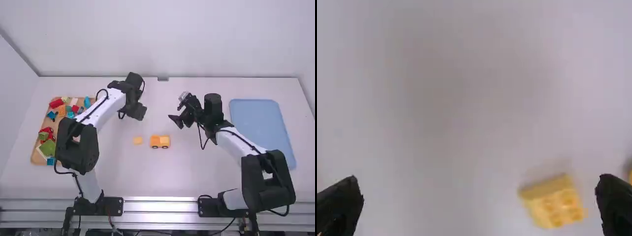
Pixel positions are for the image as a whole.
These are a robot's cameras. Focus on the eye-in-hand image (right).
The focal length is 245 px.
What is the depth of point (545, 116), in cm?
20.0
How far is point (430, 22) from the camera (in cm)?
19.3
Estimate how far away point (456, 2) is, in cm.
18.6
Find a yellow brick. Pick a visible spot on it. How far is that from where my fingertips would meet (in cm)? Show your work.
Where the fingertips would meet: at (479, 188), depth ≈ 9.5 cm
Yellow brick: at (552, 201), depth ≈ 19.7 cm
Ahead = object depth - fingertip depth = 19.7 - 9.5 = 10.2 cm
Right of the fingertips ≈ 6.0 cm
Down from the fingertips ≈ 4.7 cm
Distance = √(ahead² + right² + down²) = √(10.2² + 6.0² + 4.7²) = 12.7 cm
